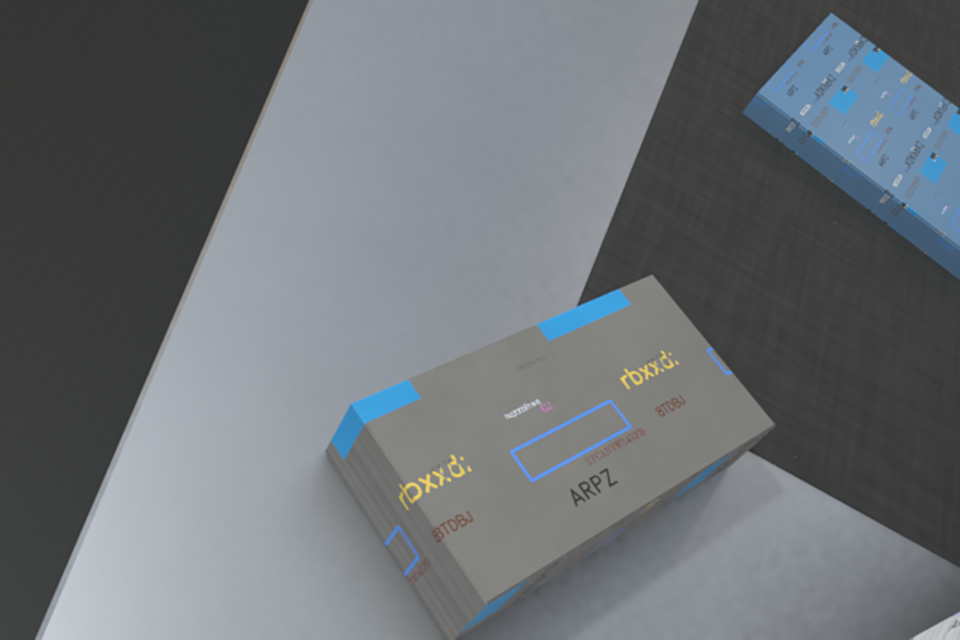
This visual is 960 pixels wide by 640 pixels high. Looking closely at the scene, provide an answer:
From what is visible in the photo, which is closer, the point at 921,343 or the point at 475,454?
the point at 475,454

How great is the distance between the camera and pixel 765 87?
2.187 ft

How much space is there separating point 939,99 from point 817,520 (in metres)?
0.372

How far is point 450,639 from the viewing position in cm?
39.6

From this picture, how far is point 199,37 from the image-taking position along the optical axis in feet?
5.555

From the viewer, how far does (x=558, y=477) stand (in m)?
0.412

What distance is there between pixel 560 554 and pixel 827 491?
179 mm

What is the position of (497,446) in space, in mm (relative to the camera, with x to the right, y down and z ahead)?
(7, 47, 410)

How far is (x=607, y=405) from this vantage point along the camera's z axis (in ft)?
1.451

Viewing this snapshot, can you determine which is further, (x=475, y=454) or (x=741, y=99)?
(x=741, y=99)

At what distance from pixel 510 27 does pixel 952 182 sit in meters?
0.291

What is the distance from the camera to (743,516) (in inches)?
19.11

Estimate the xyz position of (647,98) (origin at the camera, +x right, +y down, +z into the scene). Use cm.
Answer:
(9.8, -12.9, 64.4)

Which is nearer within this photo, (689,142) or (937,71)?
(689,142)

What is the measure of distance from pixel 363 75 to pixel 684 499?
0.264 m

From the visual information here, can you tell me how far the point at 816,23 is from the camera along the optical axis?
0.773m

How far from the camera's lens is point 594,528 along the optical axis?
40.5 cm
